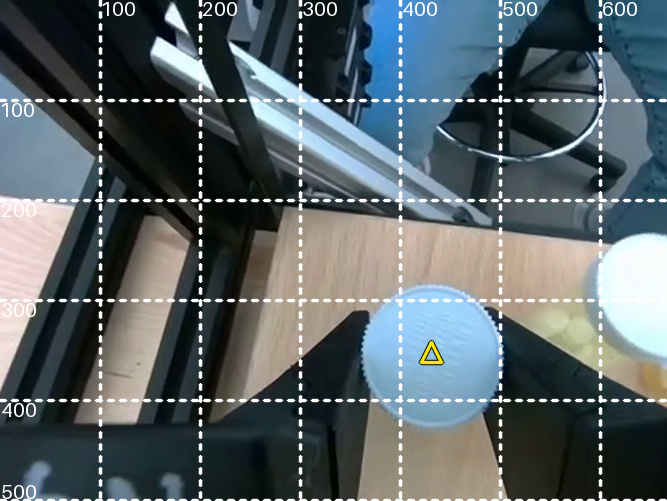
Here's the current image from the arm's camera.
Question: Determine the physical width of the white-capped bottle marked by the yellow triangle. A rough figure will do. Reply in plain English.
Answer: For the white-capped bottle marked by the yellow triangle, the width is 26 millimetres.

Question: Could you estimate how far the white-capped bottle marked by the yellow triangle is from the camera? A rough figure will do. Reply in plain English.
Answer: Seen from the camera, the white-capped bottle marked by the yellow triangle lies at a depth of 85 millimetres.

